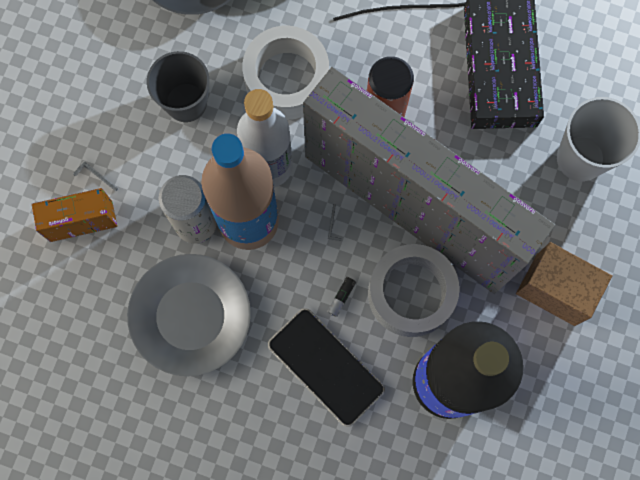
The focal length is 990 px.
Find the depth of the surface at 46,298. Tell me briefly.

4.0 feet or so.

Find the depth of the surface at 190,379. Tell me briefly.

3.9 feet or so.

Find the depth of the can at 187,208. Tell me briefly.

3.6 feet or so.

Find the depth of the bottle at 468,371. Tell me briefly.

3.0 feet or so.

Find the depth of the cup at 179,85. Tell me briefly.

4.2 feet or so.

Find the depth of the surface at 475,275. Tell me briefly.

4.0 feet or so.

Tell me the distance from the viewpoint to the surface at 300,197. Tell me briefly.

Roughly 4.1 feet.

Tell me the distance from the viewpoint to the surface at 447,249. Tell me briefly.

The depth is 3.9 feet.

